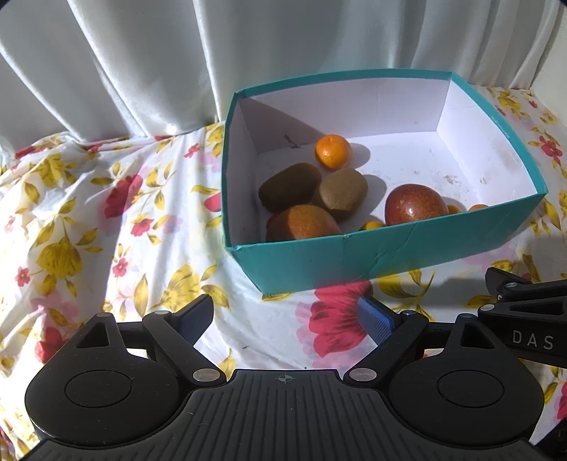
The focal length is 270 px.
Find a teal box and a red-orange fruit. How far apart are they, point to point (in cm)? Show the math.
Teal box: at (354, 262), depth: about 20.4 cm
Red-orange fruit: at (301, 223), depth: about 21.5 cm
Offset in the image plane: about 5.2 cm
Depth offset = 21.5 - 20.4 = 1.1 cm
Distance = sqrt(offset in the image plane^2 + depth offset^2) = sqrt(5.2^2 + 1.1^2) = 5.3 cm
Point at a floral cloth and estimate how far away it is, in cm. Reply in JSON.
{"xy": [88, 220], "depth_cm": 32.8}
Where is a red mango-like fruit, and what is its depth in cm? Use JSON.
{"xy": [415, 209], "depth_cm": 21.5}
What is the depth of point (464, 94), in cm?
23.8
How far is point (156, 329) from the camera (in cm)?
8.0
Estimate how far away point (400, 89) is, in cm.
27.6
